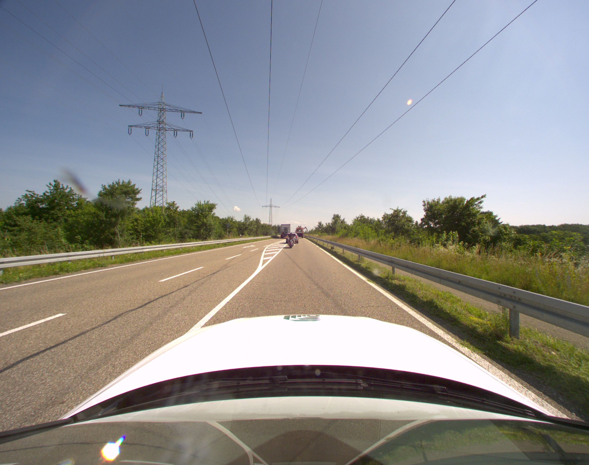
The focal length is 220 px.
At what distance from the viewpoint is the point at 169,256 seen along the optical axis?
14.7 metres

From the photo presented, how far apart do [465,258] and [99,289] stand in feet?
39.6

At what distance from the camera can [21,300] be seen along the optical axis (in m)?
5.18

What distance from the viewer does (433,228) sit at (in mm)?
25105

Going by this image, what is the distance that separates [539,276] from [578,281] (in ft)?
4.36

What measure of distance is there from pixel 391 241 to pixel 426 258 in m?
6.06

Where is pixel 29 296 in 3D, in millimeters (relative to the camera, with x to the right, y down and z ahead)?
(-6586, 1587, 5394)

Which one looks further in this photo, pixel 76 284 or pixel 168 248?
pixel 168 248

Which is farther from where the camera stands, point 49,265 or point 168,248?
point 168,248

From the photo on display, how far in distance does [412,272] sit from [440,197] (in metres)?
24.4

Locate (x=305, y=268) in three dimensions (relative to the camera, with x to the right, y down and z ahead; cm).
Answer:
(29, 158, 936)

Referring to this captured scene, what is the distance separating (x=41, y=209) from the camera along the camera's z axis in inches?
1052

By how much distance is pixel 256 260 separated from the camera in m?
12.4

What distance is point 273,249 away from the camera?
20.4 metres

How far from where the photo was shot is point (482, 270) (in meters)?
7.84

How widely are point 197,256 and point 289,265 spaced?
7.37 m

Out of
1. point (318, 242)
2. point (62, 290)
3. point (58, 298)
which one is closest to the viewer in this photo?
point (58, 298)

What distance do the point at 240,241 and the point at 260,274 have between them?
25540mm

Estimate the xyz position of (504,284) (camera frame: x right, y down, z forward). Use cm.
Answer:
(606, 156, 650)

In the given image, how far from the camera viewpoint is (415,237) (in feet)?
109

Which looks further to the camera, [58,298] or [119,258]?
[119,258]

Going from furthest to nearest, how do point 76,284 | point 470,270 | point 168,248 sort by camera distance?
point 168,248 > point 470,270 > point 76,284

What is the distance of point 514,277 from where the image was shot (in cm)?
636
